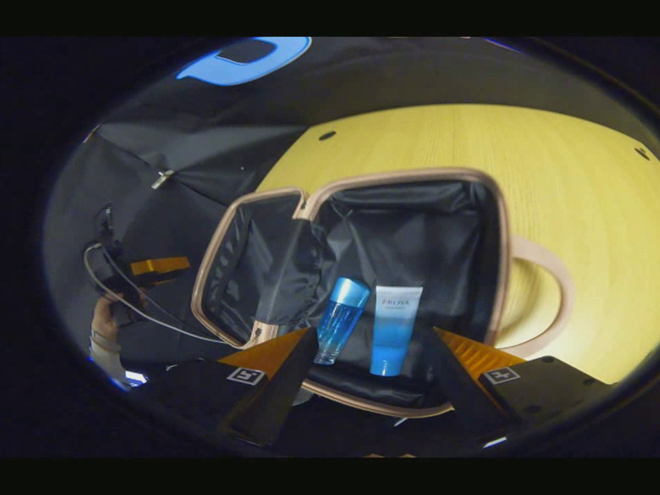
point x=465, y=128/the open suitcase near x=502, y=234 closer to camera: open suitcase near x=502, y=234
true distance the open suitcase near x=502, y=234 to point x=383, y=227 (millimeters): 158
point x=248, y=151 distance from viewpoint (millimeters): 583
